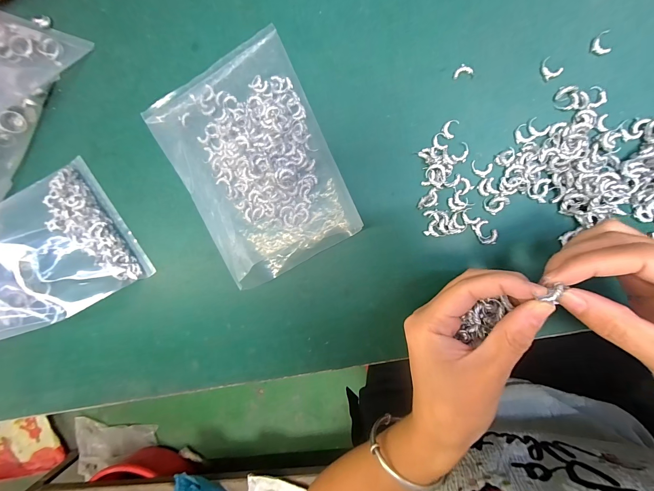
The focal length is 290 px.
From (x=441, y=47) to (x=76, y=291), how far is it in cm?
39.2

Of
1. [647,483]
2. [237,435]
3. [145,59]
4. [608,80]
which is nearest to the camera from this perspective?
[647,483]

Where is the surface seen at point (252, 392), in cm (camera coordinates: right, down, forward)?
(-27.7, 54.4, 107.8)

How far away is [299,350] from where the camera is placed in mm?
273

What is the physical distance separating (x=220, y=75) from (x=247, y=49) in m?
0.03

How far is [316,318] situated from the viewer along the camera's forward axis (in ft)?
0.89

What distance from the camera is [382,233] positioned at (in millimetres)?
253

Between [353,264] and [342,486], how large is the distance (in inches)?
7.64

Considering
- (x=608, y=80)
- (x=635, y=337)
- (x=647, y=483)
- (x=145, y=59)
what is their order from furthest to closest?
(x=145, y=59), (x=608, y=80), (x=647, y=483), (x=635, y=337)

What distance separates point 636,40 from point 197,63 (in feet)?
1.17

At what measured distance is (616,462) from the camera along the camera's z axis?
0.20 m

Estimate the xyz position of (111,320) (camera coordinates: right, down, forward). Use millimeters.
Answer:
(-230, 80, 309)

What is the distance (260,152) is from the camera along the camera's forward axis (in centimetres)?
25.0

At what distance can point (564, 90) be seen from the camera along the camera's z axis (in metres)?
0.22

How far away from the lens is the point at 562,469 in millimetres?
202

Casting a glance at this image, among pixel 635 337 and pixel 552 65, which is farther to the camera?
pixel 552 65

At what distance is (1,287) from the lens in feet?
0.81

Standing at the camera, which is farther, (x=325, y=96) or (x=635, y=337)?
(x=325, y=96)

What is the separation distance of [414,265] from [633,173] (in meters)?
0.17

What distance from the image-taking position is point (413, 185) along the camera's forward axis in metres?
0.24

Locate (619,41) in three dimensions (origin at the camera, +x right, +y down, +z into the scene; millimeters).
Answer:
(216, -151, 214)

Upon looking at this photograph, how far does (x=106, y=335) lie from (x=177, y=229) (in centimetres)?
14.7

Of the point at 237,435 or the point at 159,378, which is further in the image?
the point at 237,435
